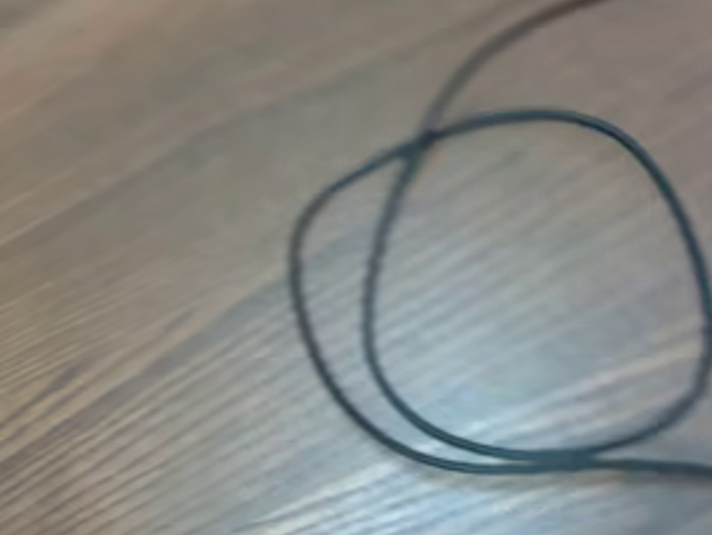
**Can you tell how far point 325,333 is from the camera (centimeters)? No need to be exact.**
43 centimeters

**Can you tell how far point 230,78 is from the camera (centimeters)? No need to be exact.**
50 centimeters

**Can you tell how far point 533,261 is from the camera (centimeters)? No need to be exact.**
43 centimeters

